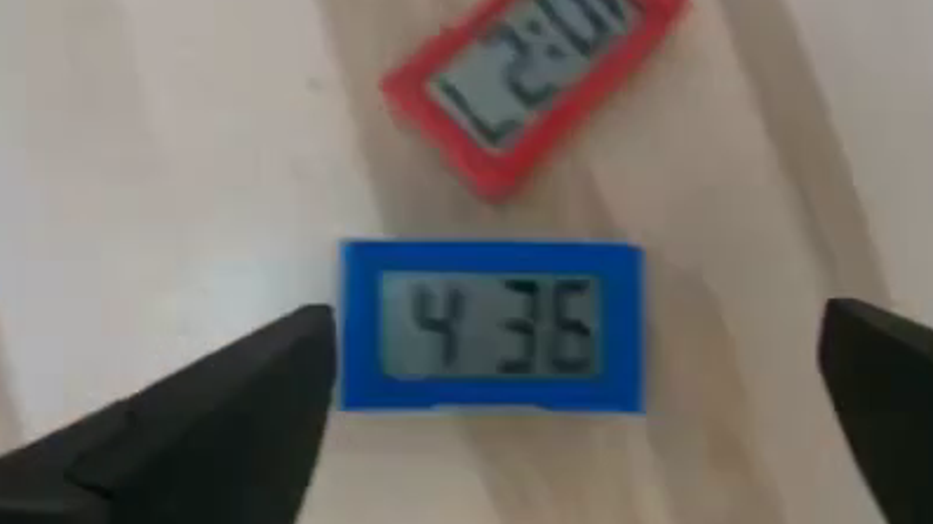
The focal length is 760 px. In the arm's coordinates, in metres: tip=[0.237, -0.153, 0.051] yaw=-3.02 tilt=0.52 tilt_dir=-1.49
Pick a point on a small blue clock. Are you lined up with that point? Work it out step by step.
Small blue clock: at (485, 323)
Where the gripper would land: (563, 337)
Offset right in the picture ≈ -0.016 m
Offset up in the picture ≈ 0.003 m
Picture right, in the arm's axes = (cos(yaw), sin(yaw)) = (cos(-3.02), sin(-3.02)) = (-0.993, -0.121)
Picture up, in the arm's axes = (-sin(yaw), cos(yaw)) = (0.121, -0.993)
Move = offset right * picture right + offset up * picture up = -0.016 * (-0.993, -0.121) + 0.003 * (0.121, -0.993) = (0.016, -0.001) m
New position = tip + move = (0.237, -0.153) + (0.016, -0.001) = (0.253, -0.154) m
Length of the move = sqrt(0.016^2 + (-0.001)^2) = 0.016 m
Lined up (within 0.02 m)? 0.016 < 0.02, so yes
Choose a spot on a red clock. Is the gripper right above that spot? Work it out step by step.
Red clock: at (501, 85)
Where the gripper would land: (563, 337)
Offset right in the picture ≈ -0.014 m
Offset up in the picture ≈ 0.054 m
Picture right, in the arm's axes = (cos(yaw), sin(yaw)) = (cos(-3.02), sin(-3.02)) = (-0.993, -0.121)
Picture up, in the arm's axes = (-sin(yaw), cos(yaw)) = (0.121, -0.993)
Move = offset right * picture right + offset up * picture up = -0.014 * (-0.993, -0.121) + 0.054 * (0.121, -0.993) = (0.020, -0.052) m
New position = tip + move = (0.237, -0.153) + (0.020, -0.052) = (0.257, -0.205) m
Length of the move = sqrt(0.020^2 + (-0.052)^2) = 0.056 m
Lined up (within 0.02 m)? 0.056 >= 0.02, so no
